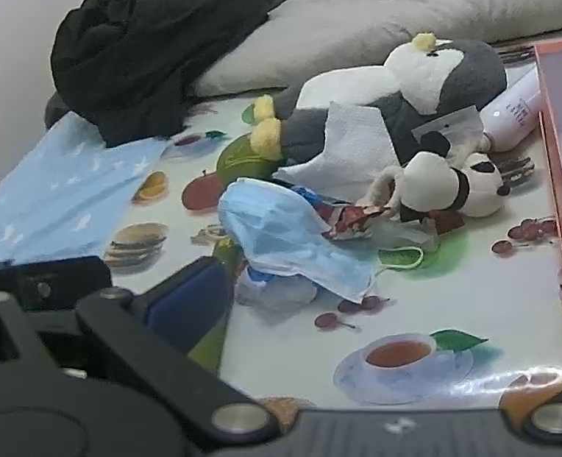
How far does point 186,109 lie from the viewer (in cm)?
100.1

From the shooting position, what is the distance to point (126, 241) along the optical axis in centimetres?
72.3

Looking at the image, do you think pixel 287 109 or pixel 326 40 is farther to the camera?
pixel 326 40

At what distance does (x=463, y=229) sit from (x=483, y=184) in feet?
0.170

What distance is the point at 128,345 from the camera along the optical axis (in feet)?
0.261

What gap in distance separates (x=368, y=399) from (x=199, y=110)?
70.1 cm

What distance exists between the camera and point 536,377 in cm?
36.7

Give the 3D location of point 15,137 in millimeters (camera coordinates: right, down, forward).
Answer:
(-897, -257, 1654)

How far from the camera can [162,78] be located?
965mm

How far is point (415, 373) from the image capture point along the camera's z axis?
1.367ft

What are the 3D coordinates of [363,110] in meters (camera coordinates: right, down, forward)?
(0.093, -0.134, 0.602)

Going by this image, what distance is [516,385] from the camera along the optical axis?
1.217 ft

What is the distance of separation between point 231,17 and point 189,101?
20.0 centimetres

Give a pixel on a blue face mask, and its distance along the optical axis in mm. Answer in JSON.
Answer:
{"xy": [290, 234], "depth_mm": 531}

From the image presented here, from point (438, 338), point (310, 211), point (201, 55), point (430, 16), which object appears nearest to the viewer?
point (438, 338)

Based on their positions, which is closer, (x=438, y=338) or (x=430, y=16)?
(x=438, y=338)

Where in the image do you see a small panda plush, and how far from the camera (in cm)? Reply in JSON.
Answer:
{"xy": [457, 182], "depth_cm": 50.2}

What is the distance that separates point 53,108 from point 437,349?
3.902ft

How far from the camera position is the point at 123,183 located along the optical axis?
0.863 metres
